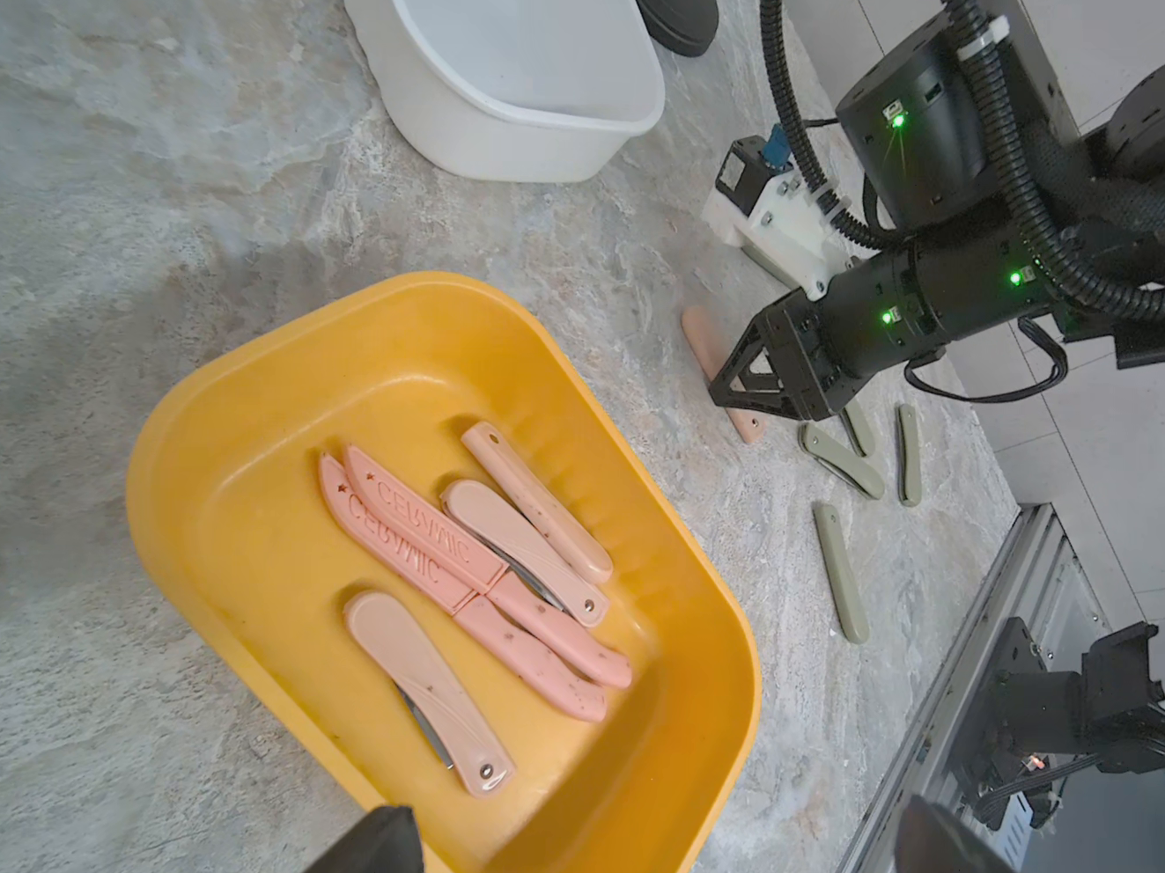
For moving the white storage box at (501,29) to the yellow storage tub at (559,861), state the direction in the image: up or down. down
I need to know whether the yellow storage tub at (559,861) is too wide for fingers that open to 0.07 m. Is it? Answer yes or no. Yes
